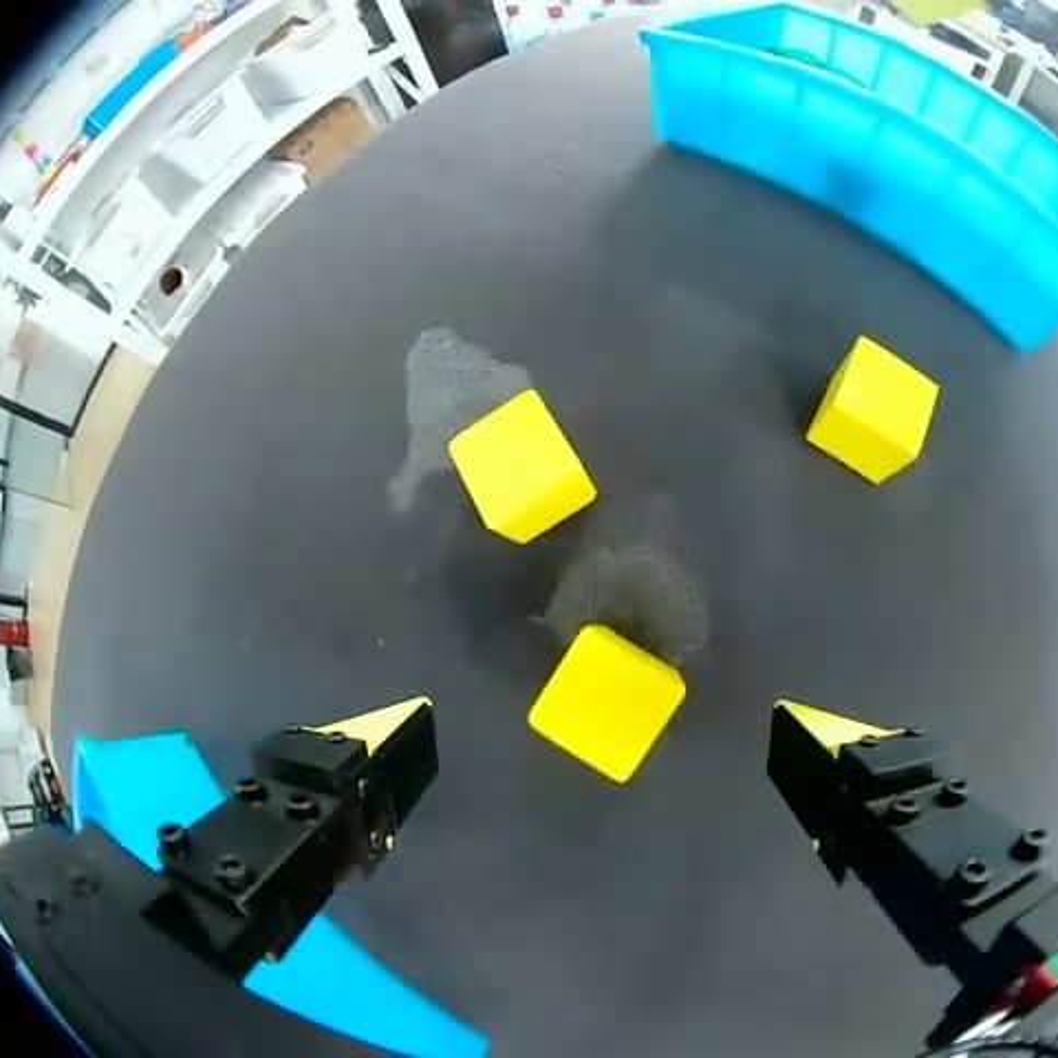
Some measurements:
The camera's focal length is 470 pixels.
**Question:** How long would a straight line from the yellow cube at (607, 702) to the dark table at (710, 285) be? Round it.
**Answer:** 15 centimeters.

**Question:** Is the yellow cube at (607, 702)'s width under 7 centimeters? (Y/N)
**Answer:** Y.

**Question:** Compute the depth of the yellow cube at (607, 702) in camera coordinates. Round it.
**Answer:** 11 centimeters.

